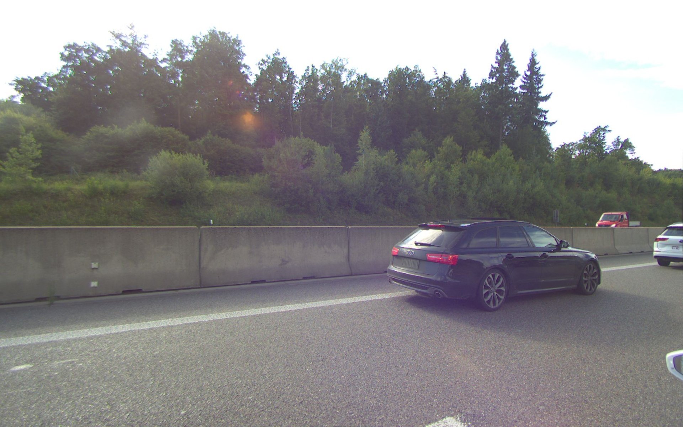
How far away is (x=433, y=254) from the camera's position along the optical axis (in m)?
5.50

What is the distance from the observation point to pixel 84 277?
6.11m

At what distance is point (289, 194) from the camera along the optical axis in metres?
31.0

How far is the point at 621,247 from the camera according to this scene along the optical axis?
53.1ft

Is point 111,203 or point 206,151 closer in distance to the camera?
point 111,203

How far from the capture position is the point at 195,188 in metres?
27.6

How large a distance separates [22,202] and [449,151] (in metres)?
44.5

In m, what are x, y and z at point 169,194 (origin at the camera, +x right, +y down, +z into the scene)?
(-12.97, -1.56, 25.99)

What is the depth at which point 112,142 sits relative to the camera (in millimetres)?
33661

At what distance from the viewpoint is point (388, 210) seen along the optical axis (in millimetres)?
36367

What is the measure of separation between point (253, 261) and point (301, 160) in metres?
27.8

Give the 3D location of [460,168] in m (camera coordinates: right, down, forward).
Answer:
(15.53, -6.14, 46.86)

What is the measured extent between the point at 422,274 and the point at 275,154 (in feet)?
96.5

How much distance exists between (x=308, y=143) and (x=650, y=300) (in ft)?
128

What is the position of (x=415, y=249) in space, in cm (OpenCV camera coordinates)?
(115, 52, 569)

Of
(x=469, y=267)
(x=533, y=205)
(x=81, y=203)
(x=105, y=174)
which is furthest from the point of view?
(x=533, y=205)

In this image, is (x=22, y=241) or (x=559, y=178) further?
(x=559, y=178)

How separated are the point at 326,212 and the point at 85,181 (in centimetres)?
1853

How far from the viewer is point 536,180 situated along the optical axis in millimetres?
50270

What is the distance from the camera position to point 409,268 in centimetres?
575

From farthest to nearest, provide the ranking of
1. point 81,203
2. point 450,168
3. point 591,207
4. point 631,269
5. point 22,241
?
point 591,207 > point 450,168 > point 81,203 > point 631,269 > point 22,241

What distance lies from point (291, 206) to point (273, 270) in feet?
78.8
